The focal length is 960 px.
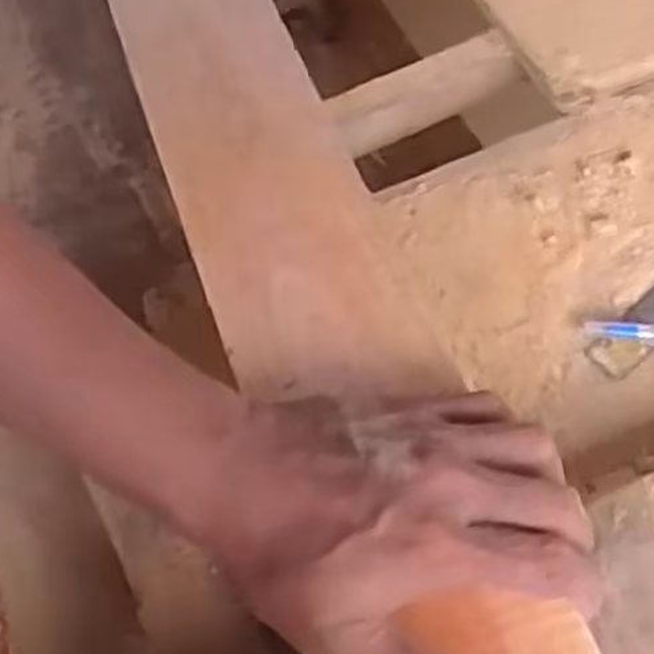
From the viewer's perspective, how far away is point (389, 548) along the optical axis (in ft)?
1.072

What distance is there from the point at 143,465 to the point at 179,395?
0.027 m

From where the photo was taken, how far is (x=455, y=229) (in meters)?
0.606

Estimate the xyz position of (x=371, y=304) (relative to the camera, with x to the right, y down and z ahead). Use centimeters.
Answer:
(2.0, -1.0, 42.7)

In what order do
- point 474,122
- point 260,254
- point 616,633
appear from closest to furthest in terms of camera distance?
point 616,633, point 260,254, point 474,122

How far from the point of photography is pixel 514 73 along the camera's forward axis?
0.732 m

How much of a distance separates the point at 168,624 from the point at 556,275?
305 millimetres

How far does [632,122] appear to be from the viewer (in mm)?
632

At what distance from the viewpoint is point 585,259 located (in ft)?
1.922

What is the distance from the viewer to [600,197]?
0.603 metres

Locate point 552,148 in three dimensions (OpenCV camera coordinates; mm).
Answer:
(148, -117, 623)

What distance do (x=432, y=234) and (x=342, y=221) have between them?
0.165m

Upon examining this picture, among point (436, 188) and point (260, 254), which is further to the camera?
point (436, 188)

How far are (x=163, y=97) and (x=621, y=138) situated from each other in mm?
303

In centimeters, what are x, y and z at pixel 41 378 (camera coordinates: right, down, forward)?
(-9.2, 1.6, 31.6)

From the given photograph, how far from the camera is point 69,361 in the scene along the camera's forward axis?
1.054 feet

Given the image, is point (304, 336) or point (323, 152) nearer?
point (304, 336)

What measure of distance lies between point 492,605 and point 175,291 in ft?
0.879

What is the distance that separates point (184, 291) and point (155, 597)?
176 mm

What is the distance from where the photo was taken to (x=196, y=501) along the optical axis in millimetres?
339

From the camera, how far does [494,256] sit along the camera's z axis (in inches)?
23.29

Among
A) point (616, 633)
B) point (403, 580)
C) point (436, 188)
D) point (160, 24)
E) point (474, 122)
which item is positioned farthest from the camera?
point (474, 122)

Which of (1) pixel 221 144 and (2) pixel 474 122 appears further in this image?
(2) pixel 474 122
